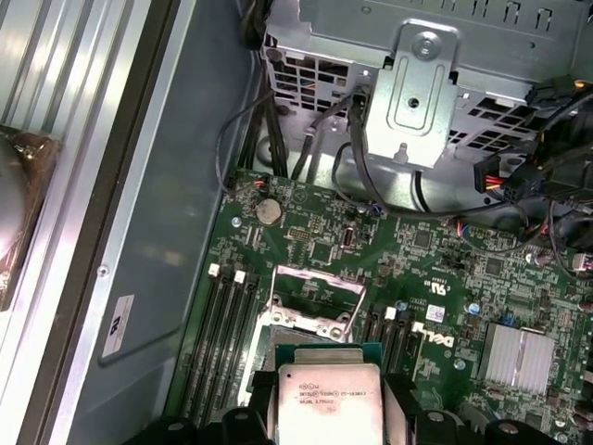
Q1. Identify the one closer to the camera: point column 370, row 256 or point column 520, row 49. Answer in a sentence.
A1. Between point column 370, row 256 and point column 520, row 49, the lens is nearest to point column 520, row 49.

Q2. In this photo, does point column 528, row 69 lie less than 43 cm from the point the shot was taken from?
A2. Yep

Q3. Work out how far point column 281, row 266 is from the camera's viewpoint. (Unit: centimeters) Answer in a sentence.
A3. Looking through the camera, point column 281, row 266 is about 29.0 cm away.

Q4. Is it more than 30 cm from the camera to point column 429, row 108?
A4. Nope

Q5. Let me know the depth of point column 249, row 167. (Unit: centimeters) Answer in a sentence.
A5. Point column 249, row 167 is at a depth of 31.3 cm.

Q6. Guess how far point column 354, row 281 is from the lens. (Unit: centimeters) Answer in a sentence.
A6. The estimated depth of point column 354, row 281 from the camera is 28.7 cm.

